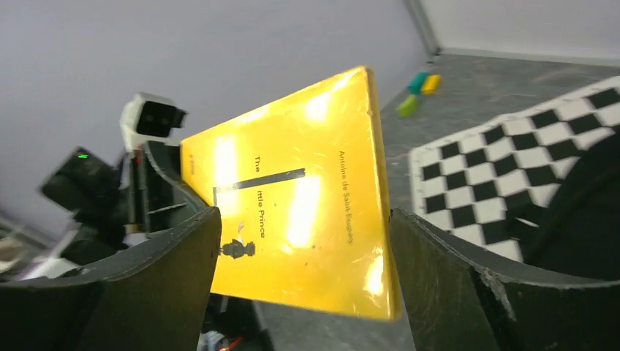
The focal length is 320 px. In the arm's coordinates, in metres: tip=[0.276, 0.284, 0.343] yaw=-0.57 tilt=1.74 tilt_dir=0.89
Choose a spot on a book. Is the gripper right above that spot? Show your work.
Book: at (292, 212)
Going straight down, the gripper lands at: (360, 271)
Error right in the picture ≈ -0.033 m
Error up in the picture ≈ 0.046 m
Picture right, in the arm's axes = (cos(yaw), sin(yaw)) = (cos(-0.57), sin(-0.57)) = (0.842, -0.540)
Picture up, in the arm's axes = (-sin(yaw), cos(yaw)) = (0.540, 0.842)
Move = error right × picture right + error up × picture up = -0.033 × (0.842, -0.540) + 0.046 × (0.540, 0.842) = (-0.003, 0.057) m
New position = tip + move = (0.276, 0.284) + (-0.003, 0.057) = (0.273, 0.341) m
Length of the move = √((-0.003)² + 0.057²) = 0.057 m
Lined up (within 0.02 m)? 0.057 ≥ 0.02, so no
